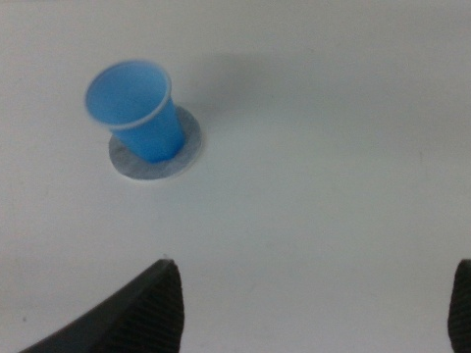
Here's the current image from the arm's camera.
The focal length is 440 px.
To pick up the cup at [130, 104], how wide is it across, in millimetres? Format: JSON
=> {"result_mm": 63}
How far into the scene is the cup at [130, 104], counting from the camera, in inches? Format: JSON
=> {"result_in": 15.4}
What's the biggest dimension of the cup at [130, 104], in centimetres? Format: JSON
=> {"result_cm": 9.1}
